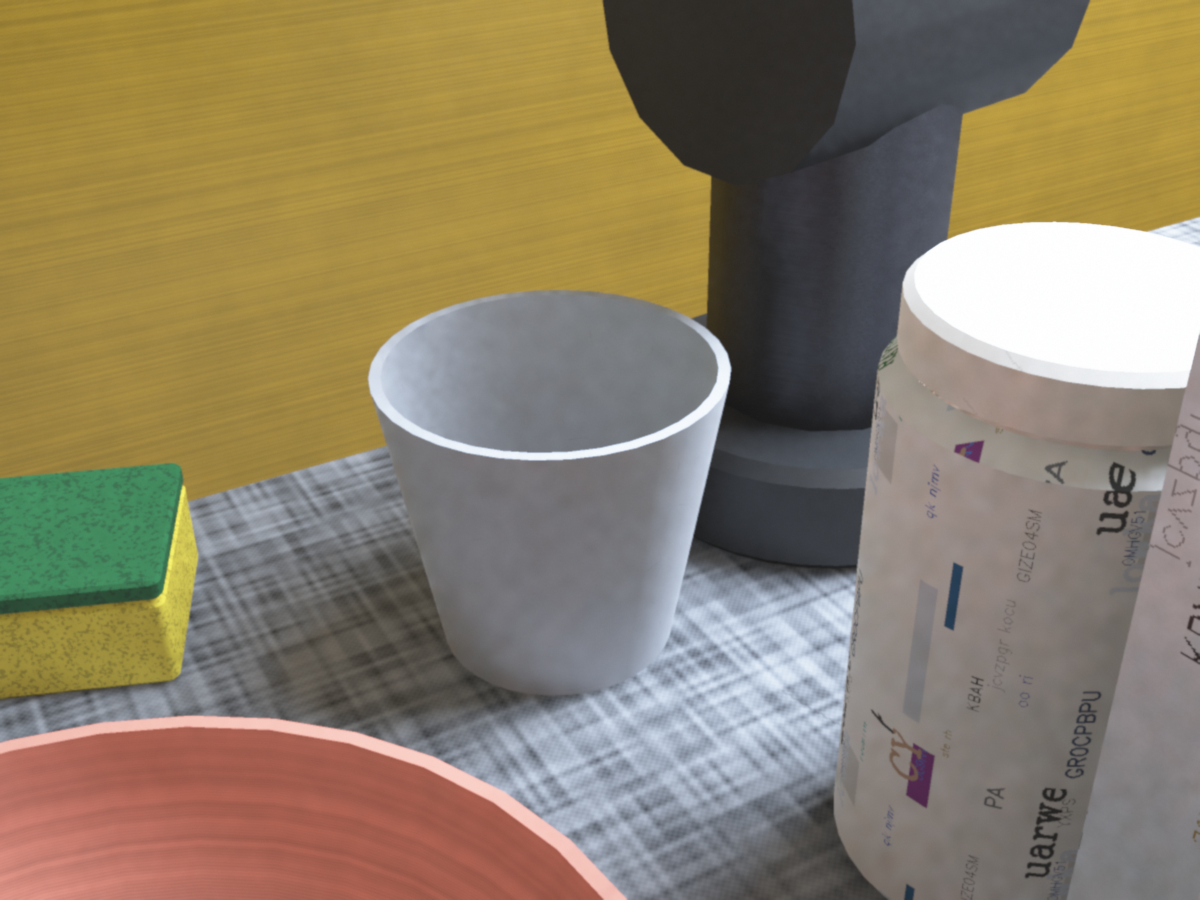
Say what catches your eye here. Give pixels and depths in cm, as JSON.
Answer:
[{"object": "jar", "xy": [1005, 549], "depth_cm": 24.9}]

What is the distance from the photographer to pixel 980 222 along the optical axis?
91.1cm

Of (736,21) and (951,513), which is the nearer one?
(951,513)

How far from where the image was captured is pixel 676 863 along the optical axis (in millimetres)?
325

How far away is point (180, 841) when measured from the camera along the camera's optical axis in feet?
0.895

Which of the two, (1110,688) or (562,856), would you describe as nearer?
(562,856)

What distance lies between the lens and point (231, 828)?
10.72 inches

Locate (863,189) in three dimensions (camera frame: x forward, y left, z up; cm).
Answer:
(38.4, -7.2, 7.1)

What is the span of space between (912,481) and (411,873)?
0.118 metres

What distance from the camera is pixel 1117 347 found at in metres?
0.238

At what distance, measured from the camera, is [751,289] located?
0.410 meters

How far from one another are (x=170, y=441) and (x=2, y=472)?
0.255 ft

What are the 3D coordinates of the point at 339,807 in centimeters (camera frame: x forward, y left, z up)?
(26.8, 4.9, -6.8)

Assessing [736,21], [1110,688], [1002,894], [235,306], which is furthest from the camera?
[235,306]

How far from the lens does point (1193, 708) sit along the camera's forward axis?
0.701 feet

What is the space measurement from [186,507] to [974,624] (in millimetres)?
246

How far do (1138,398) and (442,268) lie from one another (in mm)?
531

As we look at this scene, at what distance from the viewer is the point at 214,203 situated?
651 mm
